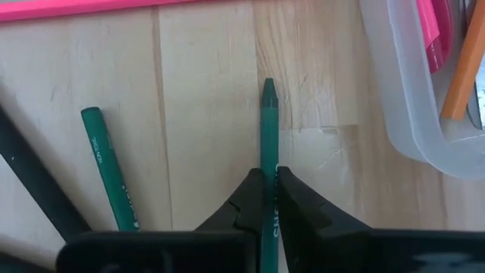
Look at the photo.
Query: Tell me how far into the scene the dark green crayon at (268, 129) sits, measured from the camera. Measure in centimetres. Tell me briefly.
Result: 9.5 centimetres, roughly.
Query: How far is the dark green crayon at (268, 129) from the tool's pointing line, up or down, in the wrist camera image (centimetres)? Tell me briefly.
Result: Should be 2.6 centimetres up.
